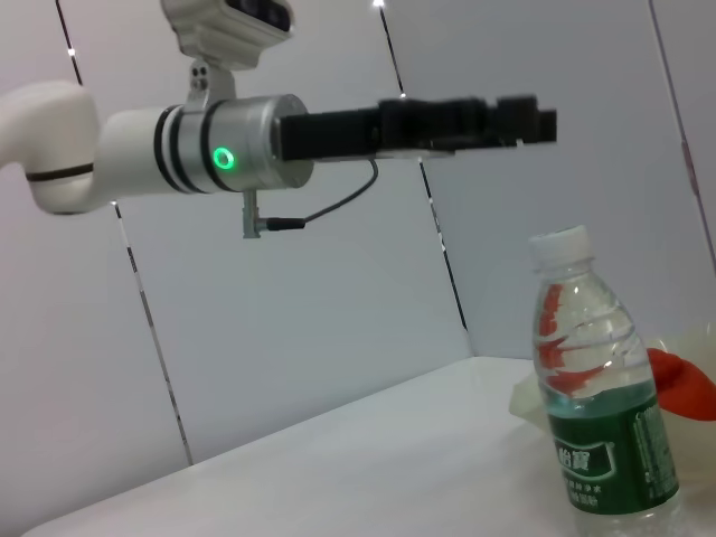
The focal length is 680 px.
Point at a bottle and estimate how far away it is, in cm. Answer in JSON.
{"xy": [600, 413], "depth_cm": 35.2}
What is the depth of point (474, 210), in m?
0.864
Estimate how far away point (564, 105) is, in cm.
69.1
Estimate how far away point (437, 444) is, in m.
0.622
